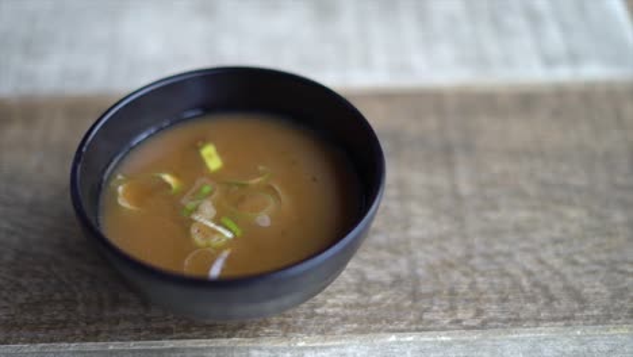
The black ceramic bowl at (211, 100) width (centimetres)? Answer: Best guess: 12.3cm.
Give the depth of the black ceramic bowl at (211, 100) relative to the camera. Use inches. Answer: Estimated at 17.9in.
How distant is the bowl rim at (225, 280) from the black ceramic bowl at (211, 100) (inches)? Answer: I'd say 4.4in.
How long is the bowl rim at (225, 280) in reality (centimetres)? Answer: 10.8cm end to end.
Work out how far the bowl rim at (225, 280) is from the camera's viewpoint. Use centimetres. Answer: I'd estimate 36.7cm.
